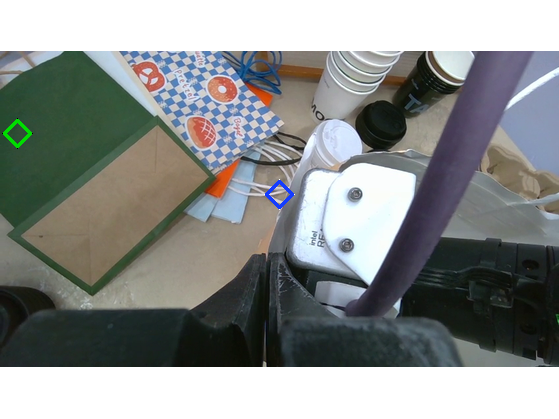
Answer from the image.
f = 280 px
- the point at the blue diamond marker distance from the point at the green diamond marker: 34.5cm
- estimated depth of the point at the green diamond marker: 34.8cm
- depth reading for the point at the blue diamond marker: 44.2cm
